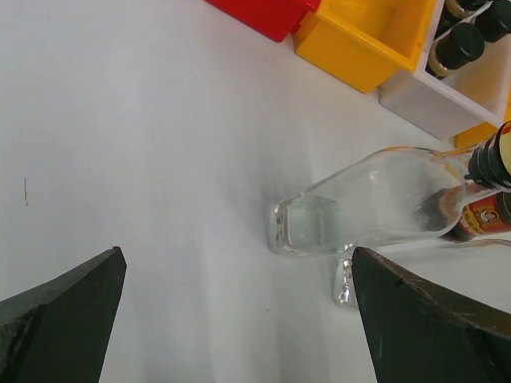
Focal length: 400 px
What is the remaining forward travel for the fingers to reach the red-lidded jar at 505,212 in cm? Answer in JSON.

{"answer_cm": 15.5}

By how much should the gripper move forward to bring its tips level with the end orange bin at 344,28 in cm? Answer in JSON.

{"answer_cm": 30.5}

What direction, left or right, puts the gripper in line with the red-lidded jar at 505,212? Answer in JSON.

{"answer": "right"}

Find the left/right offset of the end orange bin at 344,28 relative to the tips of the gripper. (Unit: cm) Answer in JSON. Count left as positive.

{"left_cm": -10.5}

